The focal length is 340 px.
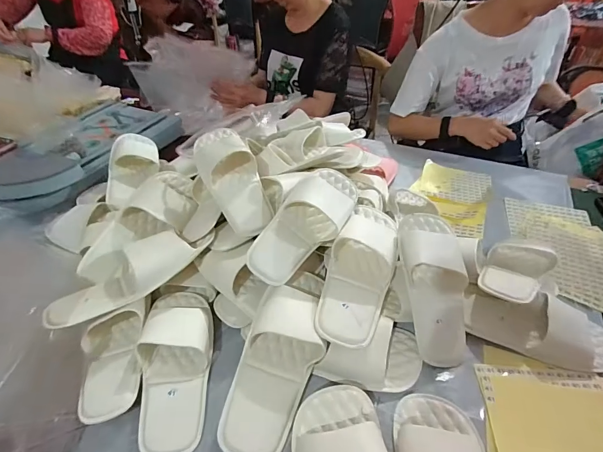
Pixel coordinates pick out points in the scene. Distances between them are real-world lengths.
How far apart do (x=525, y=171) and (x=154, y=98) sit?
3.415ft

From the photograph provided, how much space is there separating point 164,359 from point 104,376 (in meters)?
0.084

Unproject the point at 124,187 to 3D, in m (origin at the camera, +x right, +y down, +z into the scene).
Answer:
(-0.387, -0.084, 0.753)

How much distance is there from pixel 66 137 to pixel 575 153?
1.541 meters

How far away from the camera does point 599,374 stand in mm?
500

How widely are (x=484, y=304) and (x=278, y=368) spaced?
0.354 meters

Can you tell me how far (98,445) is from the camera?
1.458 ft

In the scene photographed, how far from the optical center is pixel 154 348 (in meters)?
0.509

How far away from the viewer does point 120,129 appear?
970mm

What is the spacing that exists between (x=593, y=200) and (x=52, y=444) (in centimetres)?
111.7

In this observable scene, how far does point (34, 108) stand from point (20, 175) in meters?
0.347

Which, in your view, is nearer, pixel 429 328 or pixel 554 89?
pixel 429 328

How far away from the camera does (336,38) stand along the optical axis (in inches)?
43.06

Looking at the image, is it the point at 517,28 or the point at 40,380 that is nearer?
the point at 40,380

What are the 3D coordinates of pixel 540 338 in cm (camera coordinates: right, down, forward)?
(36.7, 17.2, 52.7)

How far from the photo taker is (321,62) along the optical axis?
1119 millimetres

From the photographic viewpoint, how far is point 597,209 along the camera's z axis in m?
0.777

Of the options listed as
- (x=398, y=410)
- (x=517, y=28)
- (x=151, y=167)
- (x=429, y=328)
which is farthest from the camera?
(x=517, y=28)

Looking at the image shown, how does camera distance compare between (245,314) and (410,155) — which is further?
(410,155)

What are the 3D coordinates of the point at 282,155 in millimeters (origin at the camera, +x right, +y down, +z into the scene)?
(-40, -146, 715)

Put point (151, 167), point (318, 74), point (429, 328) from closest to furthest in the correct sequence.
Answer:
1. point (429, 328)
2. point (151, 167)
3. point (318, 74)

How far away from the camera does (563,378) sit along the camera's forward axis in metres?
0.495

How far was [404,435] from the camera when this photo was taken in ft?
1.412
